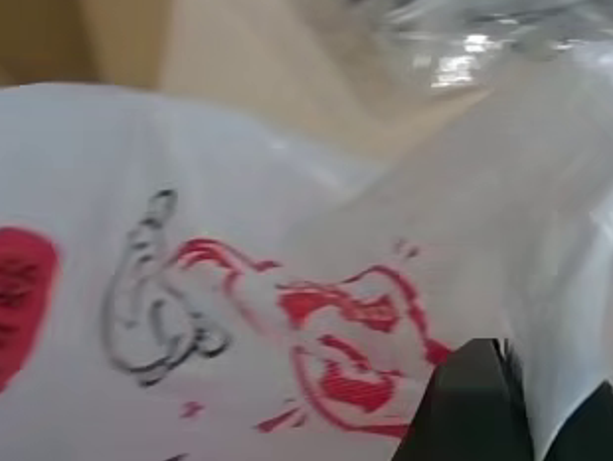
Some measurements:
| estimated depth of the point at (420, 450) (m) | 0.067 |
| the point at (449, 394) z-depth (m) | 0.072 |
| the point at (449, 394) to the point at (420, 450) straight line (m) | 0.007 |
| 3D dist the point at (544, 92) to the point at (159, 260) (m) | 0.086 |
| lens-to-point at (471, 12) distance (m) | 0.351 |
| the point at (544, 92) distance from lens (m) | 0.113 |
